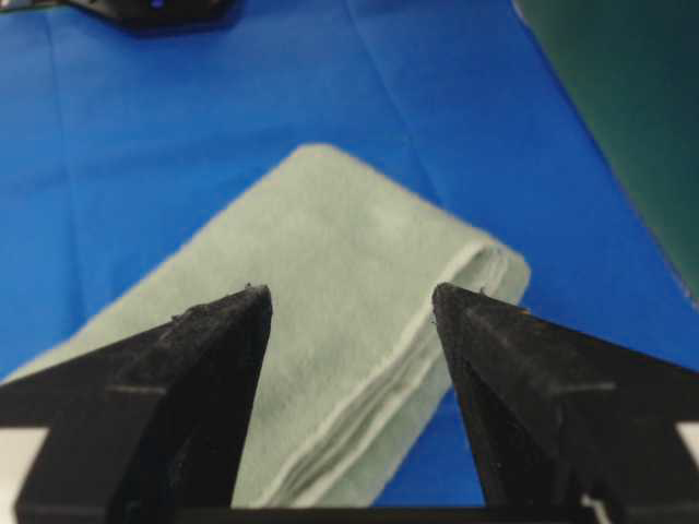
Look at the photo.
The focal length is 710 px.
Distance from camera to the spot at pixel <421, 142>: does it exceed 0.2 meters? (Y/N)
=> Y
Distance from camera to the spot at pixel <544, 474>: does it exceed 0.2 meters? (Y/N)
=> N
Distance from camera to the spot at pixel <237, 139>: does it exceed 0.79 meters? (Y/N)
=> N
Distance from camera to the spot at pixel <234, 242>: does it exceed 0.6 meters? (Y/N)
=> N
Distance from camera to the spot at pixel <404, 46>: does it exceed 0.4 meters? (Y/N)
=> Y
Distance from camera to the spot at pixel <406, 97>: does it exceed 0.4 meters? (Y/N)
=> Y
